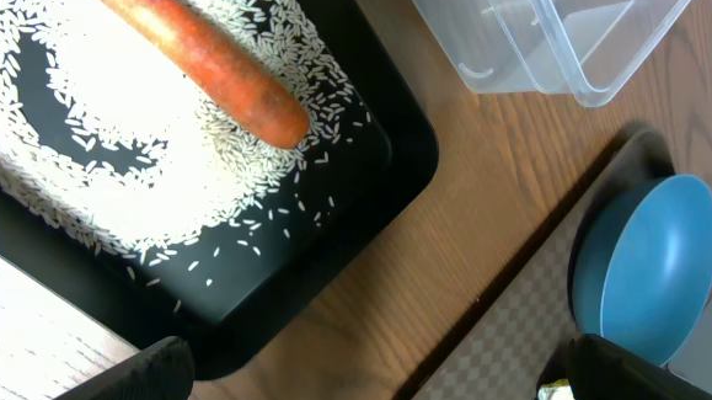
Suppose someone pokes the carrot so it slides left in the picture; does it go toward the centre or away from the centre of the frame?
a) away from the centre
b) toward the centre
a) away from the centre
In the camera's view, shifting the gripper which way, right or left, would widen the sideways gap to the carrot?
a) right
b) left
a) right
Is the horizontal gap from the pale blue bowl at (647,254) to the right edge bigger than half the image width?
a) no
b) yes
a) no
